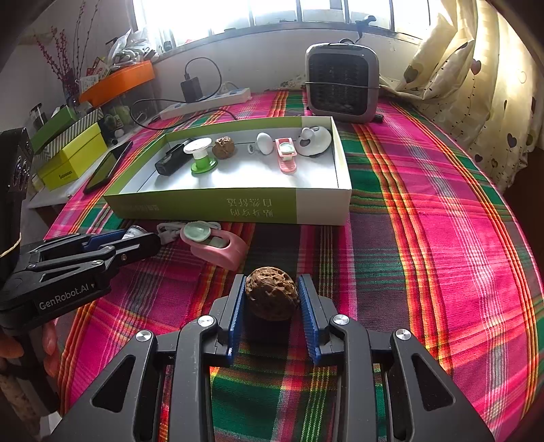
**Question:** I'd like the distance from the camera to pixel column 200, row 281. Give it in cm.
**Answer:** 14

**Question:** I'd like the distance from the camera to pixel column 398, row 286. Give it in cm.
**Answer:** 12

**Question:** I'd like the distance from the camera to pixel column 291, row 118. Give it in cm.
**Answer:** 23

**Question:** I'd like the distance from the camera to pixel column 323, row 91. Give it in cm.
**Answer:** 27

